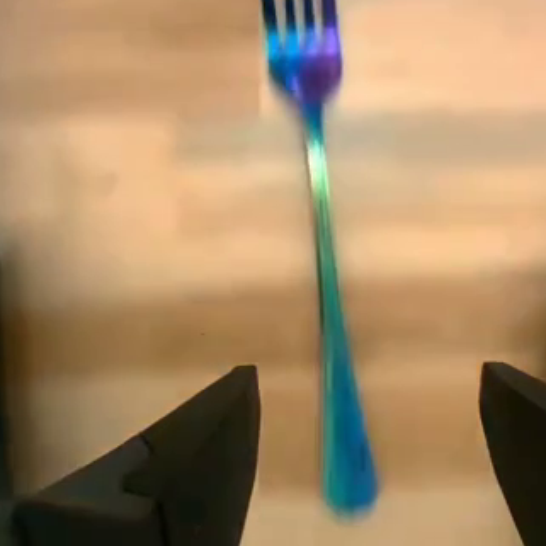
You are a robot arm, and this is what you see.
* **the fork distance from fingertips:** 5 inches.
